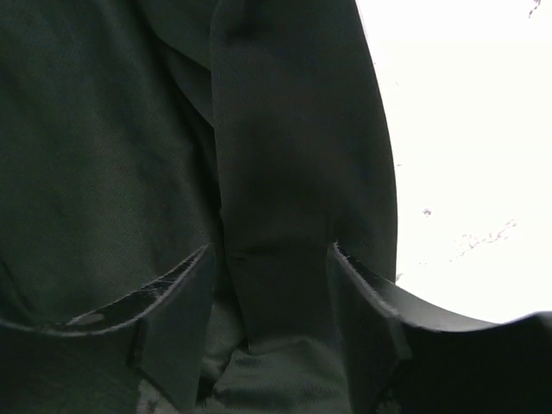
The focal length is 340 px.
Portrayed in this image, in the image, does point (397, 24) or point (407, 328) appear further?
point (397, 24)

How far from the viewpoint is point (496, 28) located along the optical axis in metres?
0.143

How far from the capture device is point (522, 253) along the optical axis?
168mm

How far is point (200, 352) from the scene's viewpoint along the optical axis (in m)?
0.122

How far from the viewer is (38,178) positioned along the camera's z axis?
16.0 cm

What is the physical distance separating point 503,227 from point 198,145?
0.154 meters

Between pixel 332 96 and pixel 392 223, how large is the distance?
6.6 centimetres

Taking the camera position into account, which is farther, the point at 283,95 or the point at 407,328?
the point at 283,95

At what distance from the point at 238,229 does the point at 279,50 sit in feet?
0.263

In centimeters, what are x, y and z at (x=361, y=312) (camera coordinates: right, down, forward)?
(2.4, 2.9, 9.4)

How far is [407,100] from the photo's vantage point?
15.3cm

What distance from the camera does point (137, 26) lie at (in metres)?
0.144

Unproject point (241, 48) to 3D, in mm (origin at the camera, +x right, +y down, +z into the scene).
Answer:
(-13, -66, 139)

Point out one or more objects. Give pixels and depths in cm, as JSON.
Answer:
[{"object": "black t-shirt", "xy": [276, 172], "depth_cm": 15.1}]

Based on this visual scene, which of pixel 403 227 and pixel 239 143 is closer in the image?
pixel 239 143

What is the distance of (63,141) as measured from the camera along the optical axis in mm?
156

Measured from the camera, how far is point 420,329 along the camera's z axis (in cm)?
6.1

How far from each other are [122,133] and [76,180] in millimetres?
34
